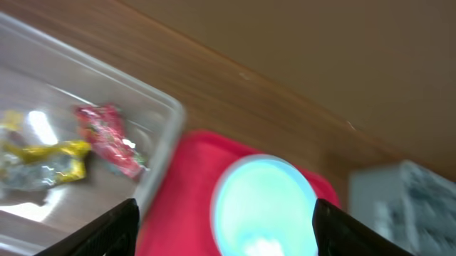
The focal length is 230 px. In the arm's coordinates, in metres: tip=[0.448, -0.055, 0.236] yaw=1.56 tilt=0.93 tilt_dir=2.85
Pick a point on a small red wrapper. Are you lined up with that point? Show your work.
Small red wrapper: at (102, 131)
Where the gripper would land if it went straight down: (160, 224)
Offset right in the image ≈ -0.090 m
Offset up in the image ≈ 0.109 m
Image right, in the arm's axes = (cos(yaw), sin(yaw)) = (cos(1.56), sin(1.56)) = (0.011, 1.000)
Image up, in the arm's axes = (-sin(yaw), cos(yaw)) = (-1.000, 0.011)
Move = offset right × image right + offset up × image up = -0.090 × (0.011, 1.000) + 0.109 × (-1.000, 0.011) = (-0.110, -0.089) m
Goal = tip + move = (0.448, -0.055) + (-0.110, -0.089) = (0.338, -0.144) m
Distance to move = √((-0.110)² + (-0.089)²) = 0.141 m
Lined up (within 0.02 m)? 0.141 ≥ 0.02, so no
